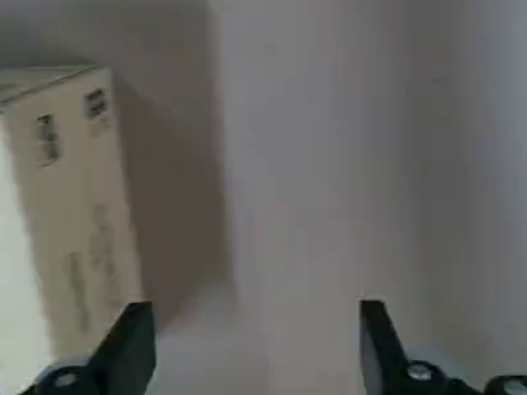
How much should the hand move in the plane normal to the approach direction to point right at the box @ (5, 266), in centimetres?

Move 20.9 cm to the left and 6.8 cm down.

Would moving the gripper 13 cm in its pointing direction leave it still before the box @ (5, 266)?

Yep

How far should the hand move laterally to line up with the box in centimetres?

Just about 20.9 cm to the left.

